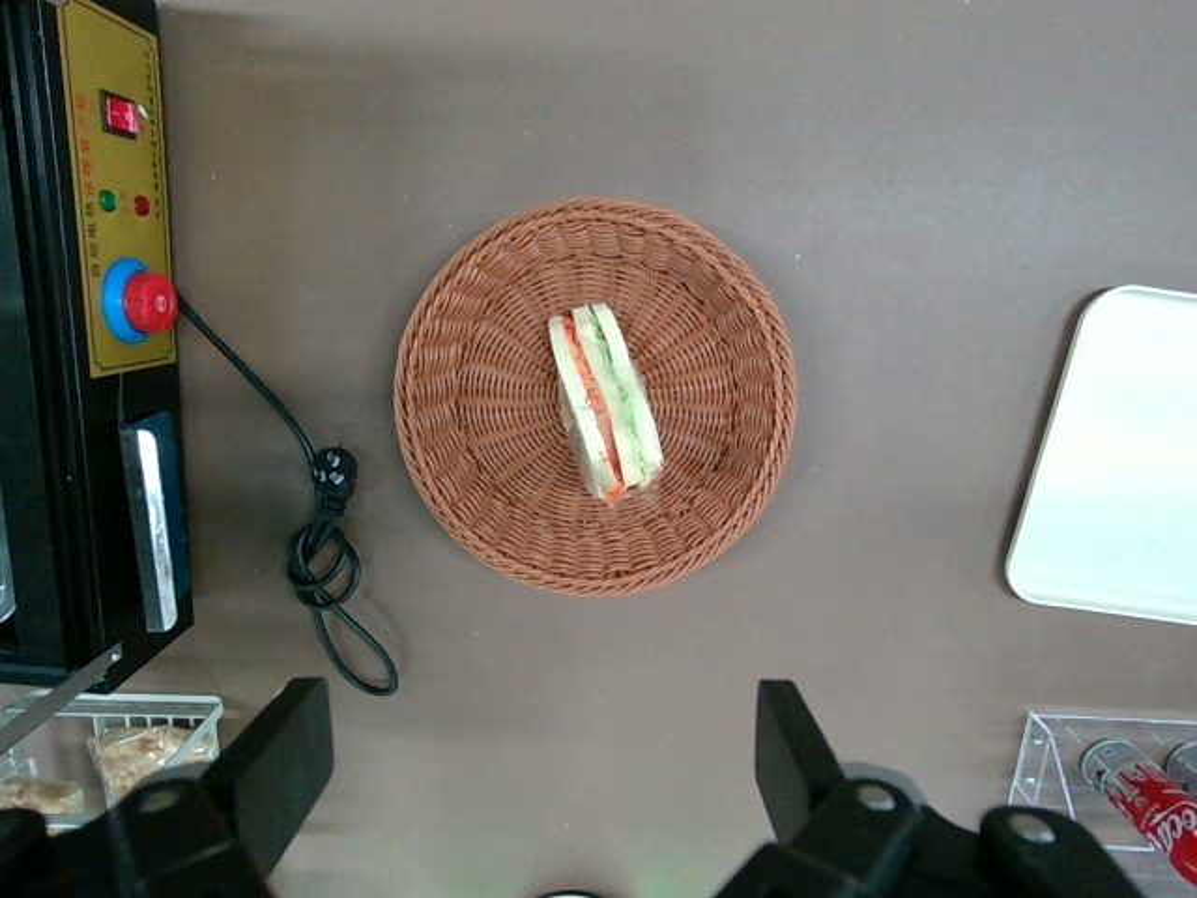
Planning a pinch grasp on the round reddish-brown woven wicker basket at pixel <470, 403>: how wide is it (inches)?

about 11.5 inches

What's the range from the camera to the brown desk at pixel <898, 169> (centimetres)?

about 53.7 centimetres

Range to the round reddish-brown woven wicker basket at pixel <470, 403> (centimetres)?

about 57.1 centimetres

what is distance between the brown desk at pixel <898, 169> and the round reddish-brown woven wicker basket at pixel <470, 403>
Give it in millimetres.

about 369 millimetres

